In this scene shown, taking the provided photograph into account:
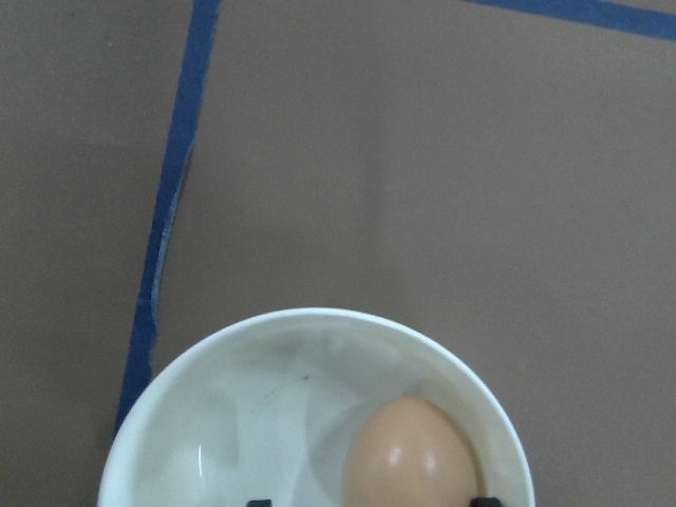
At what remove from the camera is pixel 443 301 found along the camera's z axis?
0.605 ft

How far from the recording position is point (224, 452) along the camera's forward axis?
174 millimetres

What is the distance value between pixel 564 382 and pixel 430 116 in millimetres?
112

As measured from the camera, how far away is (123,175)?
0.18 m

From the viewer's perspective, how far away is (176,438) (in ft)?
0.55

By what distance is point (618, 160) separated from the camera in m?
0.18

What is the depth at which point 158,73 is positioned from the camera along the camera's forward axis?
18.3 centimetres

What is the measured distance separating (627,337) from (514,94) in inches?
3.98

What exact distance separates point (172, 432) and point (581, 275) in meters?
0.16

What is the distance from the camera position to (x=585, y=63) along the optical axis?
0.18 metres

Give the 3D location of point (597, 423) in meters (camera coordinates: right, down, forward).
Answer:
(0.098, 0.063, 0.185)

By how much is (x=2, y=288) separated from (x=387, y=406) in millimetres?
148

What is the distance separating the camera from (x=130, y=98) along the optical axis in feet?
0.60

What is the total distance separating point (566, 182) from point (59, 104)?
192 mm

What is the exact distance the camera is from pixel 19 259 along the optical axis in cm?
18.2

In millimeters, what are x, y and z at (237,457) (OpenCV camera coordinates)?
(-36, 72, 176)

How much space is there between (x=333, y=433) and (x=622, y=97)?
0.544 feet

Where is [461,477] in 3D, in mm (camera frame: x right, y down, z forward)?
(39, 71, 158)
